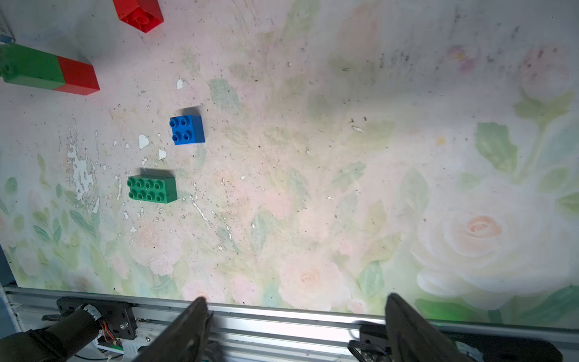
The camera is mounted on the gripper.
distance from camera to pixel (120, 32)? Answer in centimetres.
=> approx. 27 cm
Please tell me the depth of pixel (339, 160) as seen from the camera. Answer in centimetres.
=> approx. 23 cm
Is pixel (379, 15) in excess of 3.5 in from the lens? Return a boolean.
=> true
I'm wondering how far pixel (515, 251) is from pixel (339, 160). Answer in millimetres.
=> approx. 199 mm
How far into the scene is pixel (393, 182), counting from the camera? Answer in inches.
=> approx. 9 in
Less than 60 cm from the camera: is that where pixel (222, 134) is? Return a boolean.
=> true
